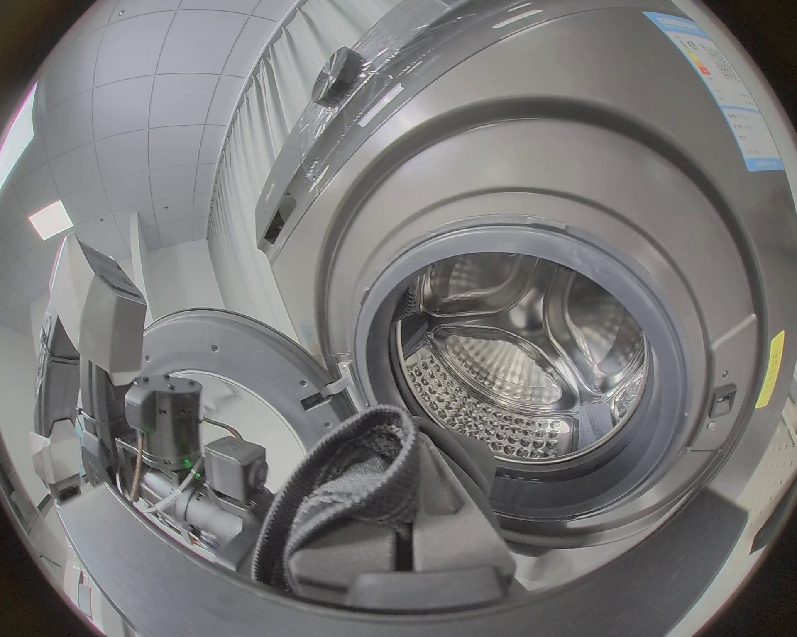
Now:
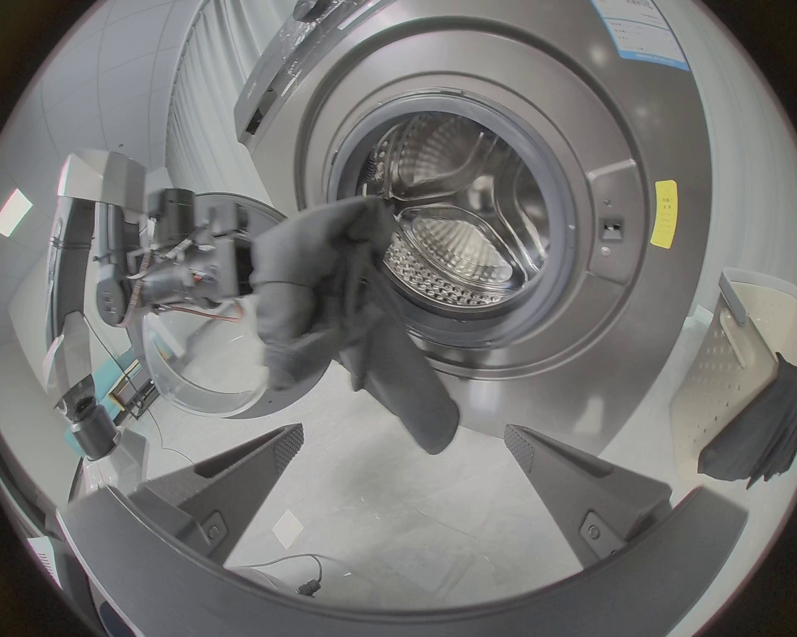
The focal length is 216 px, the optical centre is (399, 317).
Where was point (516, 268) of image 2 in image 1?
[566, 389]
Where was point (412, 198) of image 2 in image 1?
[448, 315]
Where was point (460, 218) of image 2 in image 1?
[503, 338]
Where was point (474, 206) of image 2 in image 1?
[517, 324]
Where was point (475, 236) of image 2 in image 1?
[519, 356]
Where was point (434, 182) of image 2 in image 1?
[474, 299]
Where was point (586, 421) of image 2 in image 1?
out of view
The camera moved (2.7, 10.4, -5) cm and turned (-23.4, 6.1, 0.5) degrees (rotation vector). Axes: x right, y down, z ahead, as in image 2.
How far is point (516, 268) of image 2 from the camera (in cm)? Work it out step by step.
Same point in image 1: (566, 389)
Lens distortion: too large to triangulate
Depth ≈ 49.6 cm
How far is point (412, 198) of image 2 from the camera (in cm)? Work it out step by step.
Same point in image 1: (448, 315)
Lens distortion: too large to triangulate
Depth ≈ 52.9 cm
